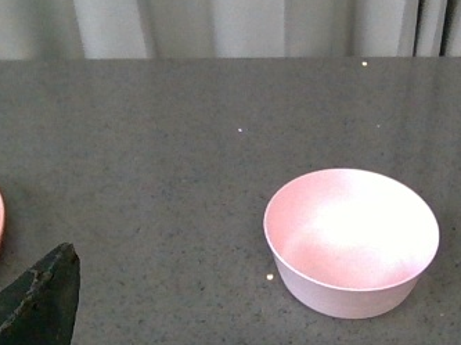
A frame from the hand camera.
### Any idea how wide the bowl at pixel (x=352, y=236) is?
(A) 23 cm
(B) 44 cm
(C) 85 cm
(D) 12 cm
(D)

